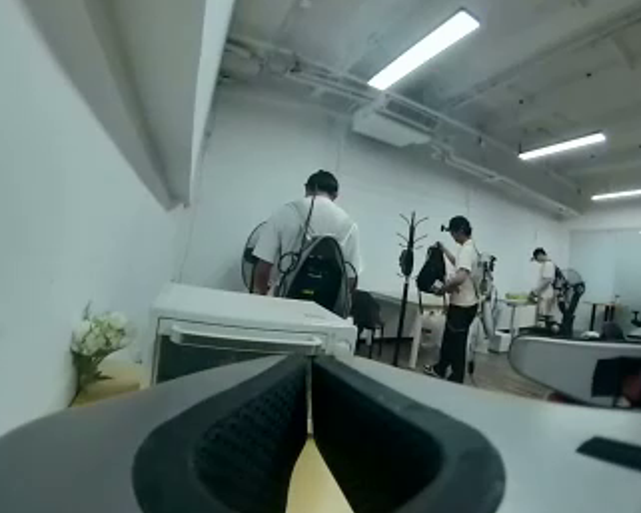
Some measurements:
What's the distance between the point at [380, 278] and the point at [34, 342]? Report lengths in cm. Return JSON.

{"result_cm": 384.7}

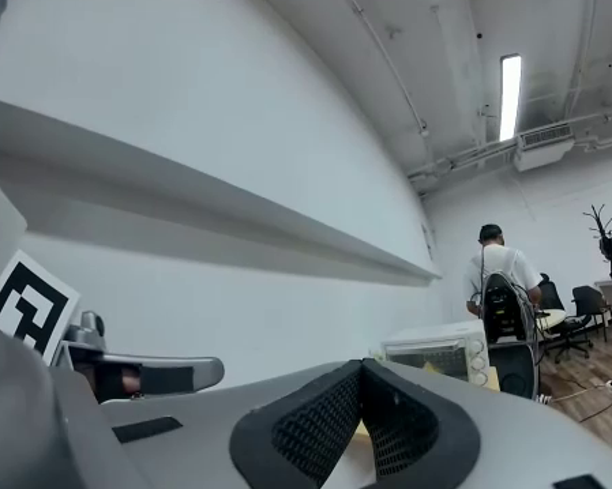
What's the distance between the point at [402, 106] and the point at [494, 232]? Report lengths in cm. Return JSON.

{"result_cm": 163.1}

